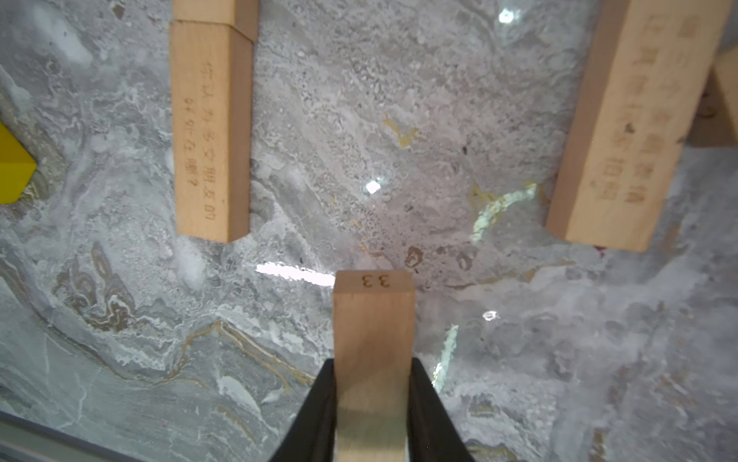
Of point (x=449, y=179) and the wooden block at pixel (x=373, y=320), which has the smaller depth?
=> The wooden block at pixel (x=373, y=320).
